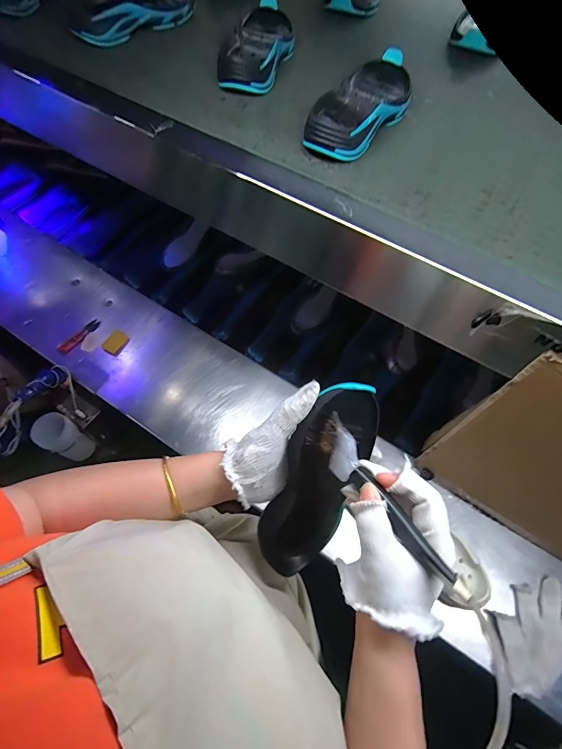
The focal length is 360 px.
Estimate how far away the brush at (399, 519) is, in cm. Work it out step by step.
Opposite edges: (328, 420), (469, 606)
True span across the view ≈ 18.8 cm
Span in the image = √((469 − 328)² + (606 − 420)²) = 233 px
Depth = focal length × true span / span in the image = 360 × 18.8 / 233 = 29.0 cm
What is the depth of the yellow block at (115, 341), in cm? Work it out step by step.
Opposite edges: (123, 332), (107, 353)
True span across the view ≈ 5.8 cm
Span in the image = √((123 − 107)² + (353 − 332)²) = 26 px
Depth = focal length × true span / span in the image = 360 × 5.8 / 26 = 80.3 cm
